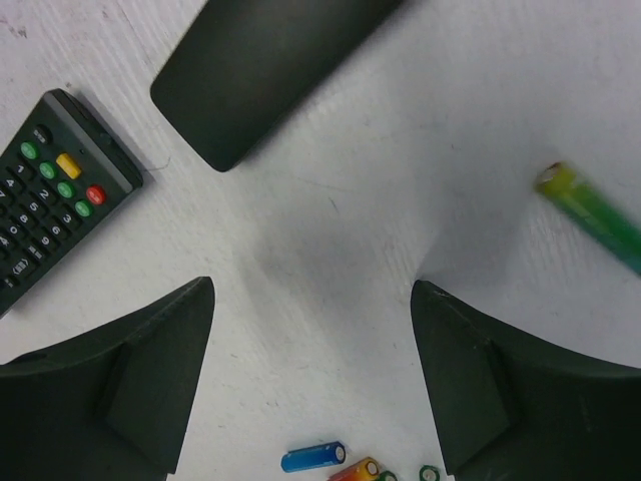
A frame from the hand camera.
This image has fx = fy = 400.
Give me the position of the green battery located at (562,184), taking the gripper's closed fingertip point as the reference, in inches along the camera axes (x right, y down, z forward).
(2.9, -1.3, -1.5)
what's the x/y/z offset of the remote control from the fingertips in inches? camera axes: x right, y down, z forward
(-3.9, -1.8, 0.3)
